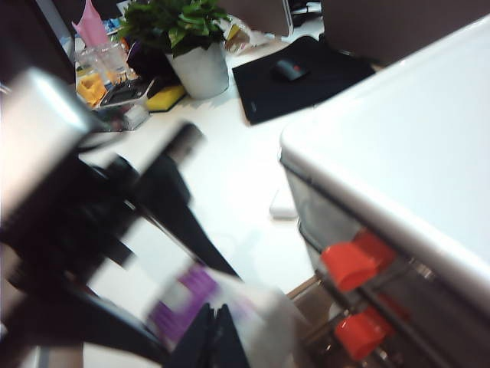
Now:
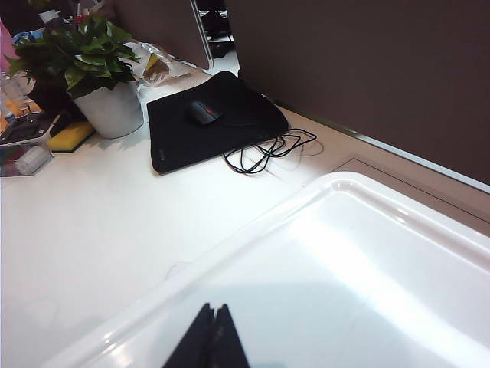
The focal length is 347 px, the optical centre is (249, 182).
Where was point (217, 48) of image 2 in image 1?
[294, 19]
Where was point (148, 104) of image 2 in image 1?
[233, 69]
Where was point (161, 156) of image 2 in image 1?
[252, 107]
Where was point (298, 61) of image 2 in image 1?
[394, 9]
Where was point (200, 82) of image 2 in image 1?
[280, 49]
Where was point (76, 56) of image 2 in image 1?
[179, 15]
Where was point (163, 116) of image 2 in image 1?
[249, 77]
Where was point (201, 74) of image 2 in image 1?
[278, 43]
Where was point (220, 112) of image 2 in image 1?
[306, 69]
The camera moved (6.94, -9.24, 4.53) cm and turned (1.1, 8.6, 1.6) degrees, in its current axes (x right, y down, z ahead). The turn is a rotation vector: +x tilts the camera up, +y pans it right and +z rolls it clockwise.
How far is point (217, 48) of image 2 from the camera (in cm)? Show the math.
In image 1: (294, 19)
Lens distortion: small
With the camera's turn undone = (294, 19) rotated by (-1.1, -8.6, -1.6) degrees = (237, 28)
Shift in x = 237 - 217 = 20 px
Pixels from centre = 237 - 249 = -12 px
Depth = (focal length * move right - pixels from centre * move ahead) / shift = (347 * 6.94 - (-12) * 4.53) / 20 = (2408.18 - (-54.36)) / 20 = 2462.54 / 20 = 123.1 cm
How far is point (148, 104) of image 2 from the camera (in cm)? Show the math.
In image 1: (233, 69)
Lens distortion: small
With the camera's turn undone = (233, 69) rotated by (-1.1, -8.6, -1.6) degrees = (177, 75)
Shift in x = 177 - 148 = 29 px
Pixels from centre = 177 - 249 = -72 px
Depth = (focal length * move right - pixels from centre * move ahead) / shift = (347 * 6.94 - (-72) * 4.53) / 29 = (2408.18 - (-326.16)) / 29 = 2734.34 / 29 = 94.3 cm
